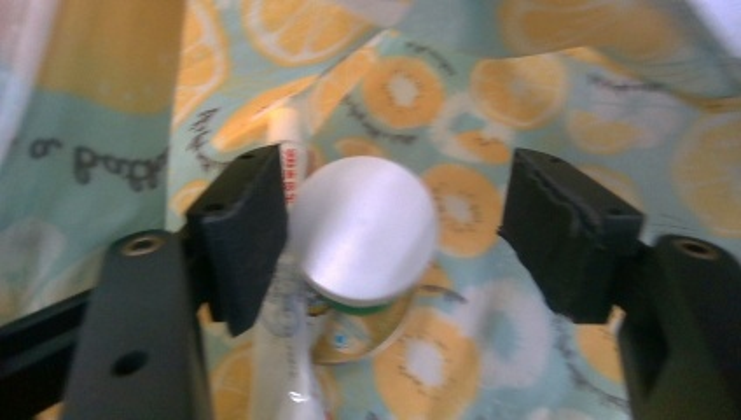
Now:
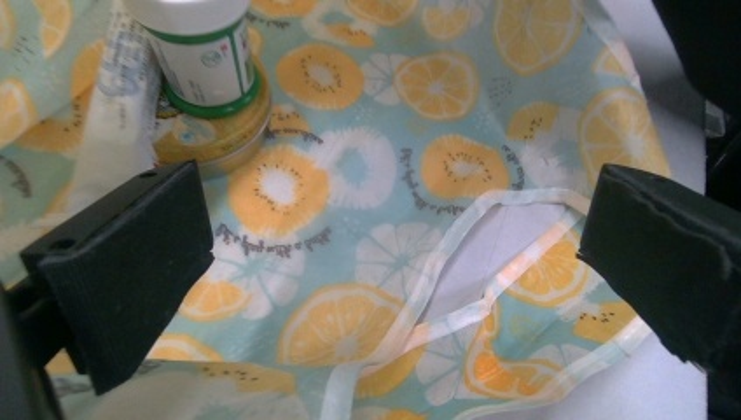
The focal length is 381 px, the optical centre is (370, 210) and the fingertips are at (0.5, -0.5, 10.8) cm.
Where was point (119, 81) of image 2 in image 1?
[284, 317]
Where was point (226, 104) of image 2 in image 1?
[379, 299]
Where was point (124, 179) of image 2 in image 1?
out of view
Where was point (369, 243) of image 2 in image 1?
out of view
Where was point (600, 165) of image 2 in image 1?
out of view
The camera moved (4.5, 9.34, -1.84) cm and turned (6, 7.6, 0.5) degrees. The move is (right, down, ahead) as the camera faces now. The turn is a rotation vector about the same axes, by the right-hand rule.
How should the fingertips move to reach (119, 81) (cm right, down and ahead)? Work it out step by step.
Match in image 1: (284, 317)
Lens distortion: small
With the camera's turn undone = (284, 317) rotated by (-6, -7.6, -0.5) degrees = (226, 368)
Shift in y = 368 - 81 = 287 px
Pixels from centre = 368 - 210 = 158 px
Depth = (focal length × move down - pixels from centre × move ahead) / shift = (381 × 9.34 - 158 × (-1.84)) / 287 = (3558.54 - (-290.72)) / 287 = 3849.26 / 287 = 13.4 cm
Right of the camera = (x - centre x) × depth / focal length = (119 - 370) × 13.4 / 381 = -8.8 cm
Down from the camera = (y - centre y) × depth / focal length = (81 - 210) × 13.4 / 381 = -4.5 cm
Offset = (right, down, depth) - fingertips = (-8.8, -4.5, 13.4) - (0.5, -0.5, 10.8) = (-9.3, -4.0, 2.6) cm
Would closing now pinch that exact spot? no
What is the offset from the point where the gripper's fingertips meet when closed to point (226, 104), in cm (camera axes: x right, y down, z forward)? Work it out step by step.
Match in image 1: (379, 299)
Lens distortion: small
With the camera's turn undone = (379, 299) rotated by (-6, -7.6, -0.5) degrees = (329, 343)
Shift in y = 343 - 104 = 239 px
Pixels from centre = 343 - 210 = 133 px
Depth = (focal length × move down - pixels from centre × move ahead) / shift = (381 × 9.34 - 133 × (-1.84)) / 239 = (3558.54 - (-244.72)) / 239 = 3803.26 / 239 = 15.9 cm
Right of the camera = (x - centre x) × depth / focal length = (226 - 370) × 15.9 / 381 = -6.0 cm
Down from the camera = (y - centre y) × depth / focal length = (104 - 210) × 15.9 / 381 = -4.4 cm
Offset = (right, down, depth) - fingertips = (-6.0, -4.4, 15.9) - (0.5, -0.5, 10.8) = (-6.5, -3.9, 5.1) cm
Would closing now pinch that exact spot? no
